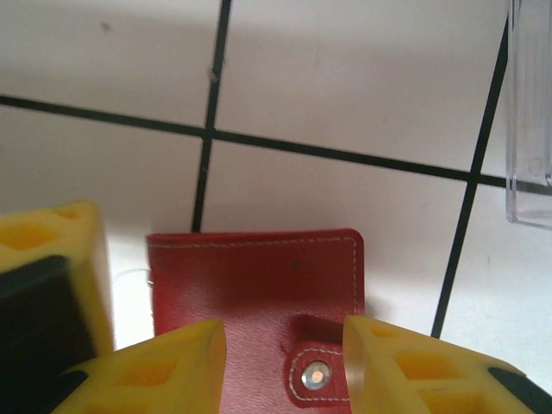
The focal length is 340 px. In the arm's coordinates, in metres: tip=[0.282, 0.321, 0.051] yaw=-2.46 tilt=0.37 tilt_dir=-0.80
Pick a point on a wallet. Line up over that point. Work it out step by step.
Wallet: at (282, 289)
Where the gripper would land: (284, 302)
Error right in the image ≈ 0.000 m
Error up in the image ≈ 0.004 m
Image right, in the arm's axes = (cos(yaw), sin(yaw)) = (cos(-2.46), sin(-2.46)) = (-0.777, -0.630)
Image up, in the arm's axes = (-sin(yaw), cos(yaw)) = (0.630, -0.777)
Move = error right × image right + error up × image up = 0.000 × (-0.777, -0.630) + 0.004 × (0.630, -0.777) = (0.003, -0.003) m
Goal = tip + move = (0.282, 0.321) + (0.003, -0.003) = (0.285, 0.318) m
Length of the move = √(0.003² + (-0.003)²) = 0.004 m
Lined up before the move (within 0.02 m)? 0.004 < 0.02, so yes
